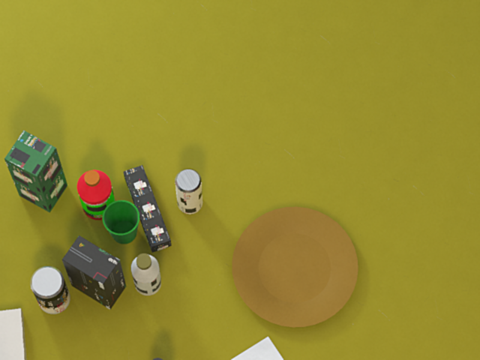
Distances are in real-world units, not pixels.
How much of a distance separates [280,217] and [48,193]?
18.92 inches

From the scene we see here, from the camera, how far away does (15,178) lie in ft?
9.22

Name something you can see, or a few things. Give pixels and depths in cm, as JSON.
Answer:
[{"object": "bottle", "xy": [146, 274], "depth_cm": 273.4}]

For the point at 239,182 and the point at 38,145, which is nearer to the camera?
the point at 38,145

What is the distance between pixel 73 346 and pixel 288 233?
499 millimetres

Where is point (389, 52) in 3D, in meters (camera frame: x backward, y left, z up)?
(-3.043, -0.328, 0.279)

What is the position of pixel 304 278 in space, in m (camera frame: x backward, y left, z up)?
(-2.851, -0.133, -0.203)

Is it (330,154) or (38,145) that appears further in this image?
(330,154)

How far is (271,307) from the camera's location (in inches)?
111.09

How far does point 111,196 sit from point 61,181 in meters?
0.12

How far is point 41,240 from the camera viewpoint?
9.457 ft

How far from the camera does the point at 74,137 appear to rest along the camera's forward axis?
116.79 inches

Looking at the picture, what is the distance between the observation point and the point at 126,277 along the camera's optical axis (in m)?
2.85

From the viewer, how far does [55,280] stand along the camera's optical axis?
2724mm

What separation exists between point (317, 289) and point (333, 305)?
4.8 centimetres

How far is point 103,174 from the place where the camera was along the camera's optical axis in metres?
2.81

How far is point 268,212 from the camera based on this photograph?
9.482ft

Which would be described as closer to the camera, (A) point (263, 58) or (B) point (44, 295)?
(B) point (44, 295)
